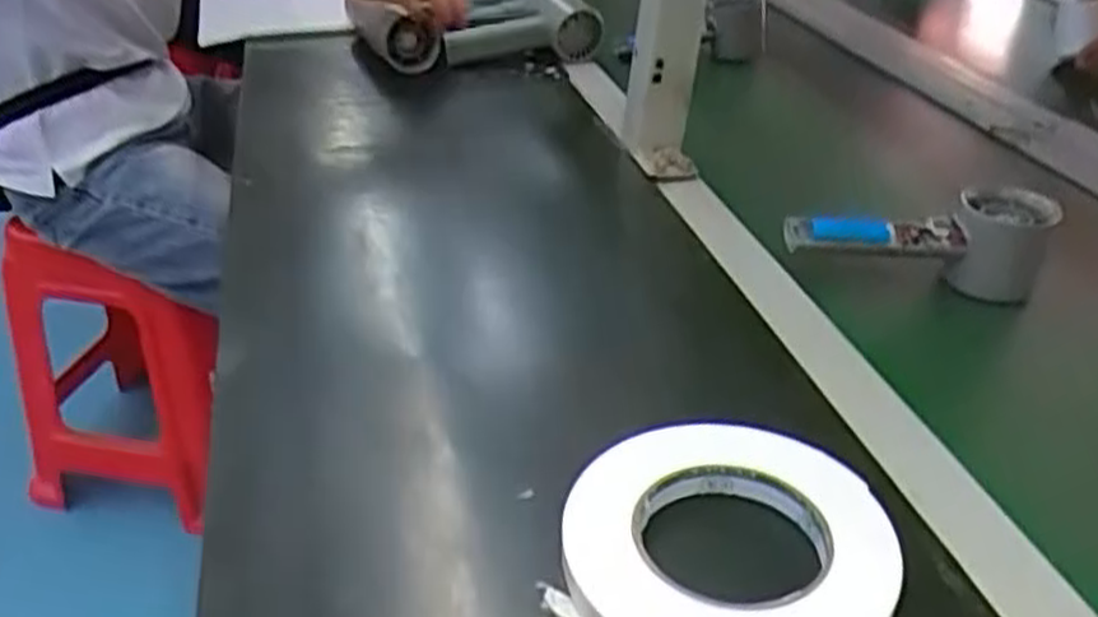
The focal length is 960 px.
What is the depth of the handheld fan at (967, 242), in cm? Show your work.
Endpoints: (787, 216), (1037, 279)
True span ≈ 16.0 cm
Span in pixels = √((1037 − 787)² + (279 − 216)²) = 258 px
Distance from the camera = focal length × true span / span in pixels = 960 × 16.0 / 258 = 59.5 cm
